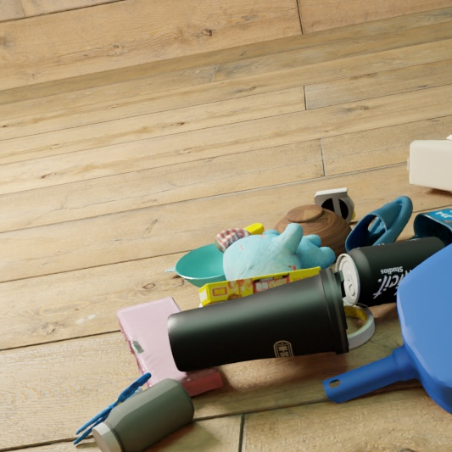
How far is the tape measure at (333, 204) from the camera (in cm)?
132.4
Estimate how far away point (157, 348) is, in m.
1.030
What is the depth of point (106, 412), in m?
0.920
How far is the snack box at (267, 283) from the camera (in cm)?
101.6
